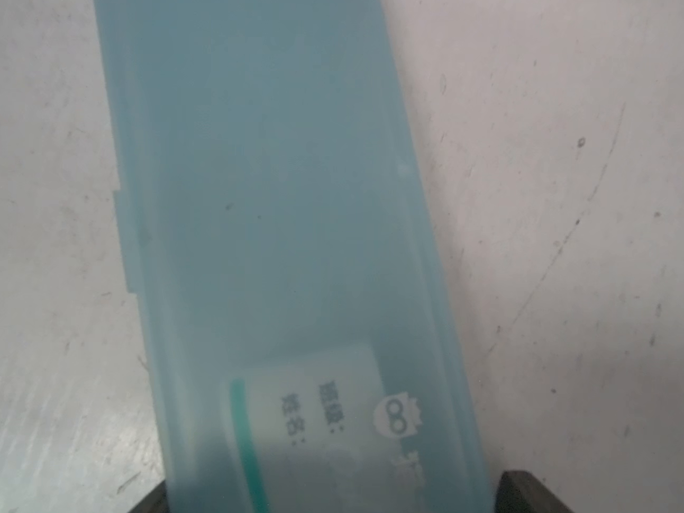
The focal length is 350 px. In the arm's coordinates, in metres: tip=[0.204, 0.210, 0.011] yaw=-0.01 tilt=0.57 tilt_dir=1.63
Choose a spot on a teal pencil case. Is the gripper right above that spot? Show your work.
Teal pencil case: at (333, 262)
Where the gripper would land: (335, 485)
Gap right in the picture ≈ -0.001 m
Gap up in the picture ≈ 0.056 m
Picture right, in the arm's axes = (cos(yaw), sin(yaw)) = (cos(-0.01), sin(-0.01)) = (1.000, -0.010)
Picture up, in the arm's axes = (-sin(yaw), cos(yaw)) = (0.010, 1.000)
Move = gap right × picture right + gap up × picture up = -0.001 × (1.000, -0.010) + 0.056 × (0.010, 1.000) = (0.000, 0.056) m
Target = tip + move = (0.204, 0.210) + (0.000, 0.056) = (0.204, 0.266) m
Distance to move = √(0.000² + 0.056²) = 0.056 m
Lined up (within 0.02 m)? 0.056 ≥ 0.02, so no
